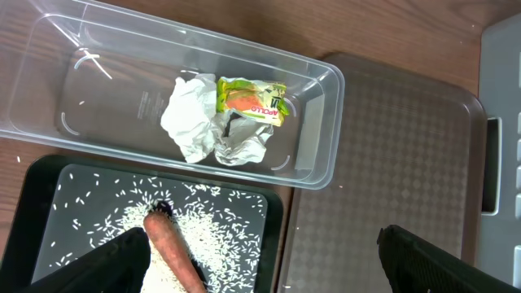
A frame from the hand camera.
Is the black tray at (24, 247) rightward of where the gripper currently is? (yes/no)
No.
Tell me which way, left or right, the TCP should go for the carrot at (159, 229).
Left.
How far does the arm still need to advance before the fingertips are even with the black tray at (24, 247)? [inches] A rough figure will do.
5 in.
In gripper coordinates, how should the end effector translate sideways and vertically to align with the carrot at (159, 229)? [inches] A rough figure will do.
Left: 4 in, down: 5 in.
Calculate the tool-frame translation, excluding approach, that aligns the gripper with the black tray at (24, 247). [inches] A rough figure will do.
Left: 10 in, down: 6 in.
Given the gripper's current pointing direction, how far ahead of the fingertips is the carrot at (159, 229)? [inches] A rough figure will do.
6 in.
